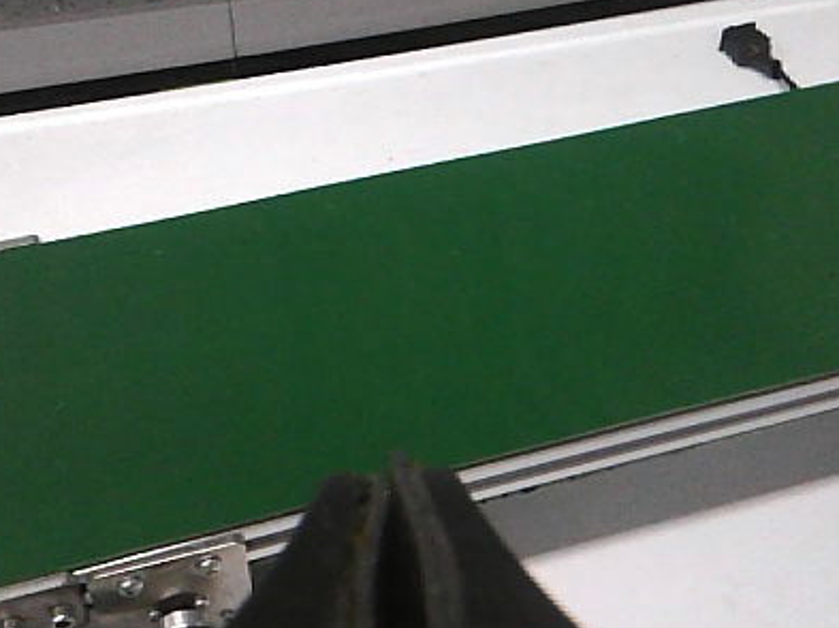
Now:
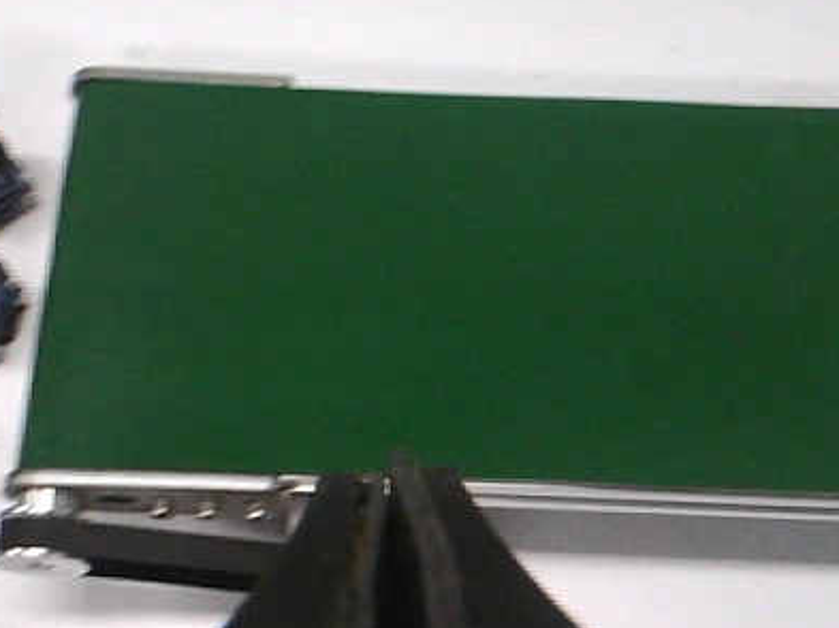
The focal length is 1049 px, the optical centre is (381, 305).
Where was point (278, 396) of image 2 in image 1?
[67, 504]
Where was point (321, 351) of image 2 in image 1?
[103, 454]
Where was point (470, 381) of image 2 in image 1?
[251, 442]
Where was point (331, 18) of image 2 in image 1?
[86, 205]
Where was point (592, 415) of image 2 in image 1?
[369, 440]
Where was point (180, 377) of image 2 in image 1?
out of view
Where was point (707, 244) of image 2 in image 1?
[439, 278]
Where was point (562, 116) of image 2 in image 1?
[290, 211]
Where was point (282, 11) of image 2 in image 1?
[39, 211]
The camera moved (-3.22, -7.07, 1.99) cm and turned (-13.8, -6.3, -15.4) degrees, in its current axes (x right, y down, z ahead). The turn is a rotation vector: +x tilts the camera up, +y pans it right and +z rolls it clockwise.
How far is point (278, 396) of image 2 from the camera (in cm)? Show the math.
Same point in image 1: (67, 504)
Lens distortion: small
Without the rotation = (67, 504) rotated by (13.8, 6.3, 15.4) degrees = (184, 178)
Shift in y = 178 − 396 = -218 px
Pixels from centre = 178 − 305 = -127 px
Depth = (focal length × move down − pixels from centre × move ahead) ÷ shift = (1049 × (-7.07) − (-127) × 1.99) ÷ (-218) = (-7416.43 − (-252.73)) ÷ (-218) = -7163.7 ÷ (-218) = 32.9 cm
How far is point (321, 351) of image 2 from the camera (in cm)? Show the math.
Same point in image 1: (103, 454)
Lens distortion: small
Without the rotation = (103, 454) rotated by (13.8, 6.3, 15.4) degrees = (227, 140)
Shift in y = 140 − 351 = -211 px
Pixels from centre = 140 − 305 = -165 px
Depth = (focal length × move down − pixels from centre × move ahead) ÷ shift = (1049 × (-7.07) − (-165) × 1.99) ÷ (-211) = (-7416.43 − (-328.35)) ÷ (-211) = -7088.08 ÷ (-211) = 33.6 cm
